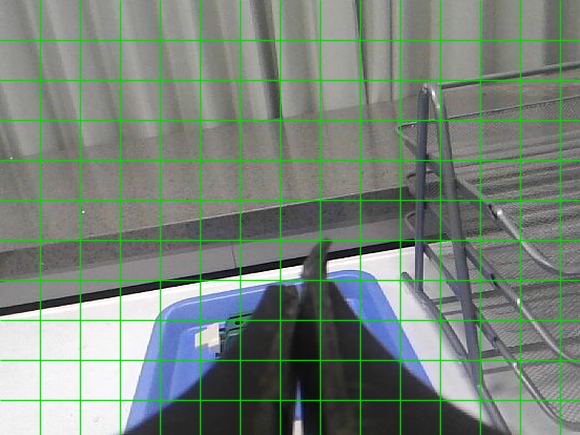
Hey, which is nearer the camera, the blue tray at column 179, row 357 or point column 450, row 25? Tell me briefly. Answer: The blue tray at column 179, row 357.
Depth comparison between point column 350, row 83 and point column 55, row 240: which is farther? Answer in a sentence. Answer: I'd go with point column 350, row 83.
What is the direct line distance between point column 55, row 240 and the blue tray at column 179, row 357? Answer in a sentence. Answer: I get 0.27 m.
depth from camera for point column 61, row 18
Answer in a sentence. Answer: That's 1.13 m.
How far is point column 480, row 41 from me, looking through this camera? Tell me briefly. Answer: About 1.21 m.
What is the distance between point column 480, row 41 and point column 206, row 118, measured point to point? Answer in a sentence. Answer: The distance is about 0.68 m.
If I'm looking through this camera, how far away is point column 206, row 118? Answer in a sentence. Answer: Its depth is about 1.23 m.
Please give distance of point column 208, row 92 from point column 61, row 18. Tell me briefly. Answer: Around 0.35 m, point to point.
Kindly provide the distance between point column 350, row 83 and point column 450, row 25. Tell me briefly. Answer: Approximately 0.28 m.
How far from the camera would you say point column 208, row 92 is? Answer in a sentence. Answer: It's about 1.21 m away.
